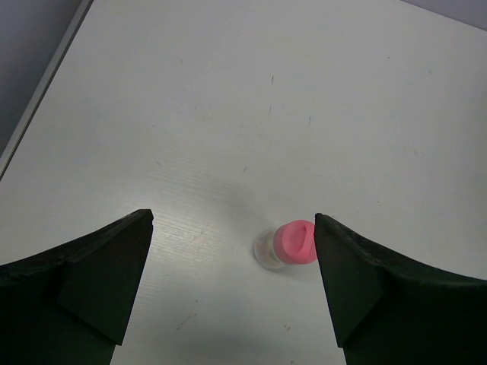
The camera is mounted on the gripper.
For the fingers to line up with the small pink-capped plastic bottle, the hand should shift 5 centimetres right.
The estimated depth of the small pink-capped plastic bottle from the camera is 27 centimetres.
